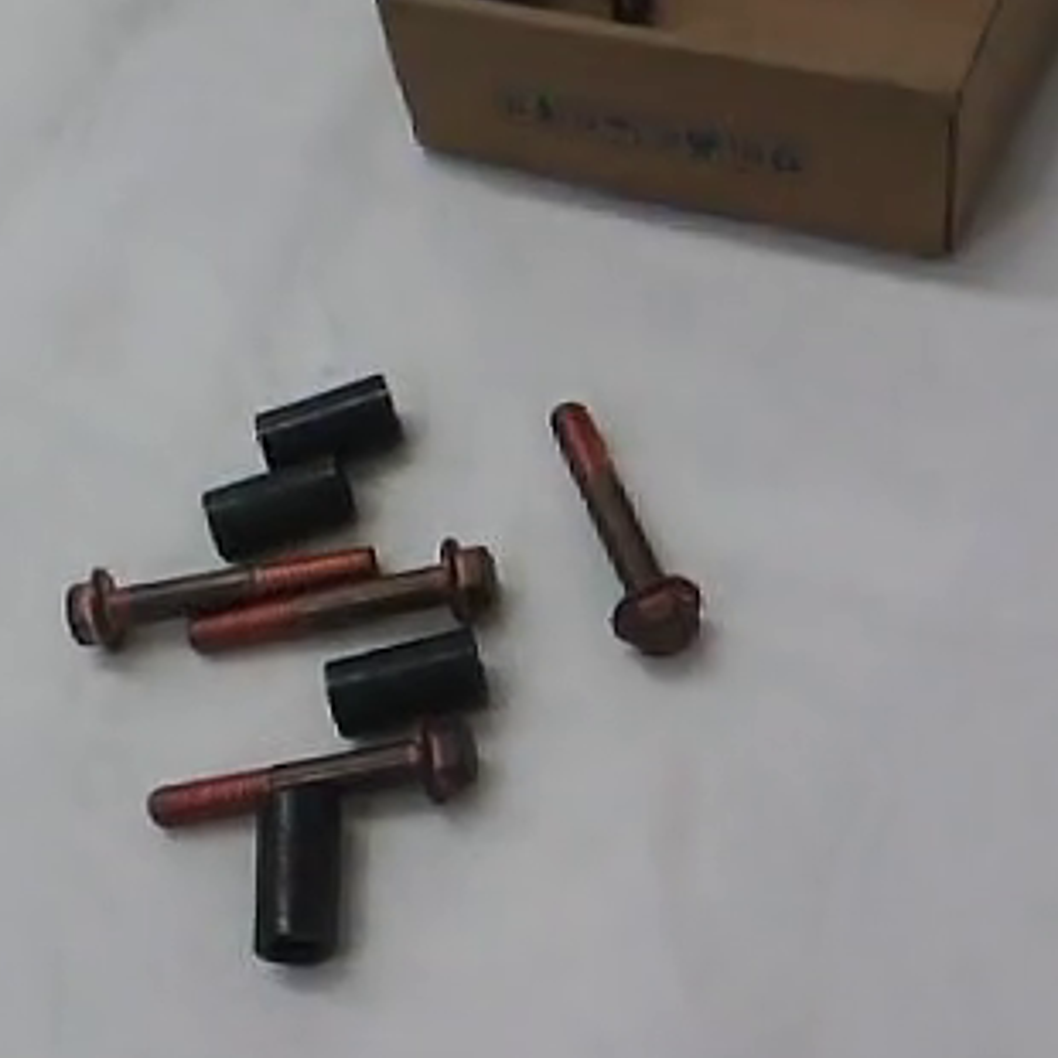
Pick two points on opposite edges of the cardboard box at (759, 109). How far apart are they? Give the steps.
True size ≈ 15.0 cm
Edges: (411, 109), (1022, 109)
Size in pixels = 1022 - 411 = 611 px
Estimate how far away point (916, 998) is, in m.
0.32
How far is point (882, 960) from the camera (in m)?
0.32
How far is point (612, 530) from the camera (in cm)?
37.0
